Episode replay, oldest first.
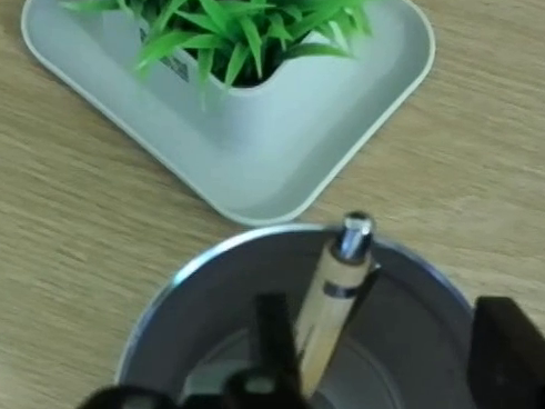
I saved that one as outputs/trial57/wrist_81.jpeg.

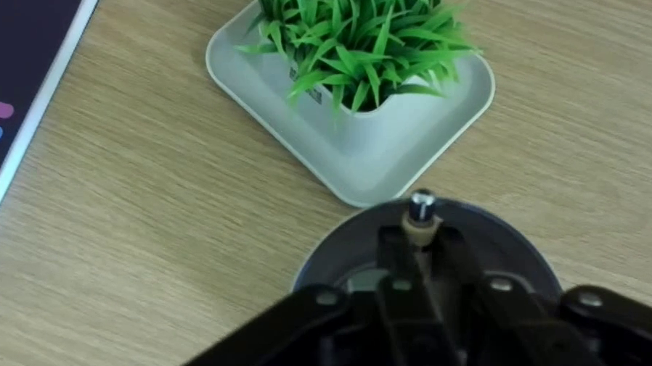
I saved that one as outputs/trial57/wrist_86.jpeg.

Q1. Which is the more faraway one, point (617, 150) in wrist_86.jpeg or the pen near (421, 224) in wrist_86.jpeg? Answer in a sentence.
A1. Of point (617, 150) in wrist_86.jpeg and the pen near (421, 224) in wrist_86.jpeg, the one farther from the camera is point (617, 150) in wrist_86.jpeg.

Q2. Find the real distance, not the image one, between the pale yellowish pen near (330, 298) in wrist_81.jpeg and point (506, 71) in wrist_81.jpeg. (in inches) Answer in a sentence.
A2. The distance from the pale yellowish pen near (330, 298) in wrist_81.jpeg to point (506, 71) in wrist_81.jpeg is 6.9 inches.

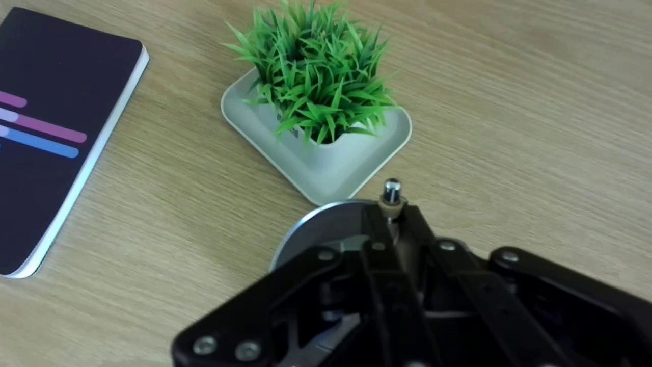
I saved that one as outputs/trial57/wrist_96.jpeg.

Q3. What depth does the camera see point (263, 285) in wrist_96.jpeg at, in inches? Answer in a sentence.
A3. The distance from the camera to point (263, 285) in wrist_96.jpeg is 4.1 inches.

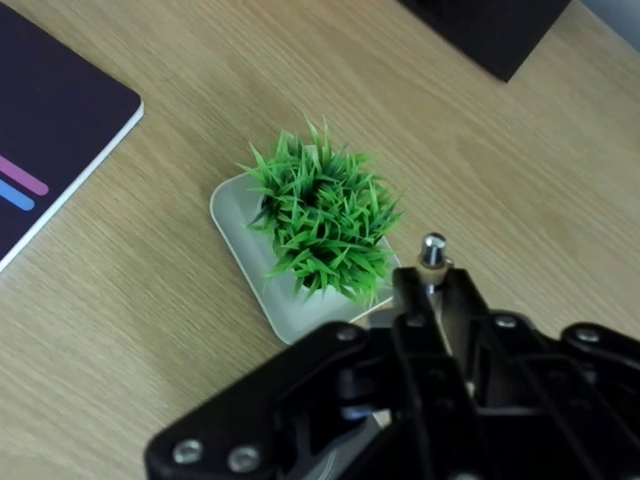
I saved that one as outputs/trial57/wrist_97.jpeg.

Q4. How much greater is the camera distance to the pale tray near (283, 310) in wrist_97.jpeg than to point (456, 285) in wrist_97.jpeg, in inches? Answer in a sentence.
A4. Measured from the camera, the pale tray near (283, 310) in wrist_97.jpeg sits behind point (456, 285) in wrist_97.jpeg by 8.1 inches.

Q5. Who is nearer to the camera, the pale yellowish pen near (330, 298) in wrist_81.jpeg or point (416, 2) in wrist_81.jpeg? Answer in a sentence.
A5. Between the pale yellowish pen near (330, 298) in wrist_81.jpeg and point (416, 2) in wrist_81.jpeg, the one more in the foreground is the pale yellowish pen near (330, 298) in wrist_81.jpeg.

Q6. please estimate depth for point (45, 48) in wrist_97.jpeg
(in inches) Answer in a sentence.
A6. The camera is separated from point (45, 48) in wrist_97.jpeg by 14.4 inches.

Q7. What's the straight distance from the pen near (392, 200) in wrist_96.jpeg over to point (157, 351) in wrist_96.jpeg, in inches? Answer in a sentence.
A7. The vector from the pen near (392, 200) in wrist_96.jpeg to point (157, 351) in wrist_96.jpeg has a length of 8.0 inches.

